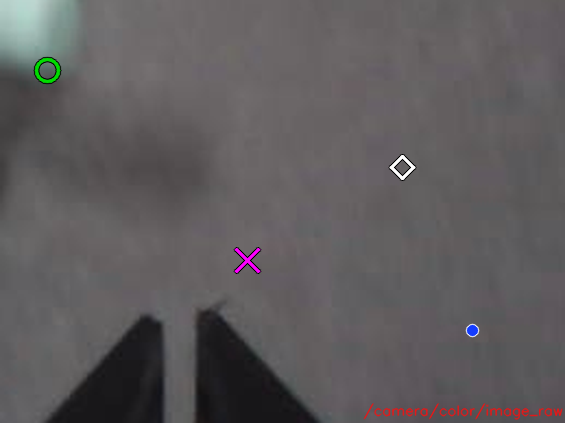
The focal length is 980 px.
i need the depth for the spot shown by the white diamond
40.8 cm
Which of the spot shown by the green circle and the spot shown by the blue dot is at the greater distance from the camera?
the spot shown by the blue dot
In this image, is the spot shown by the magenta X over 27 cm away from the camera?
yep
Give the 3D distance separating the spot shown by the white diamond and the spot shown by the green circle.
17.5 cm
